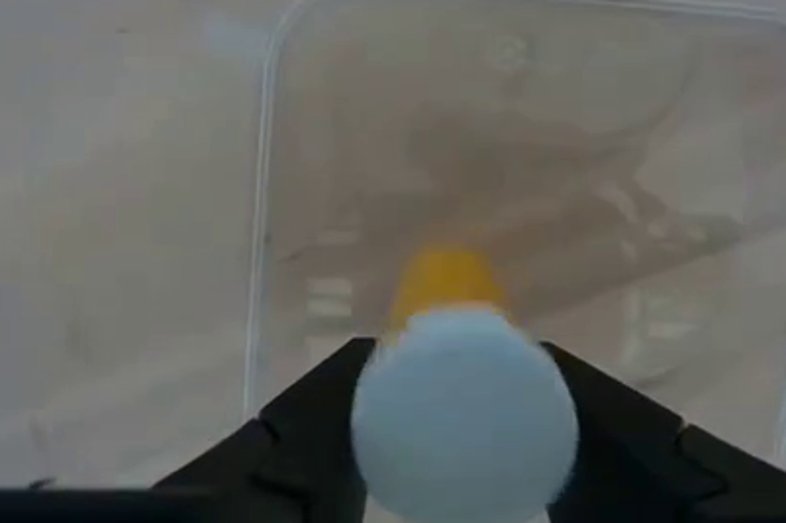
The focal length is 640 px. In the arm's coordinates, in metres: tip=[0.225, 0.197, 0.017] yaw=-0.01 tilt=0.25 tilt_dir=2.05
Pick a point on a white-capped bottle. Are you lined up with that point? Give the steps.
White-capped bottle: at (463, 414)
Spot straight below the gripper: (461, 377)
Gap right in the image ≈ 0.001 m
Gap up in the image ≈ 0.006 m, ignoring height (the point only appears below the landing spot because of the viewpoint)
Image right, in the arm's axes = (cos(yaw), sin(yaw)) = (cos(-0.01), sin(-0.01)) = (1.000, -0.010)
Image up, in the arm's axes = (-sin(yaw), cos(yaw)) = (0.010, 1.000)
Move = gap right × image right + gap up × image up = 0.001 × (1.000, -0.010) + 0.006 × (0.010, 1.000) = (0.001, 0.006) m
New position = tip + move = (0.225, 0.197) + (0.001, 0.006) = (0.226, 0.203) m
Length of the move = √(0.001² + 0.006²) = 0.006 m
Lined up (within 0.02 m)? 0.006 < 0.02, so yes
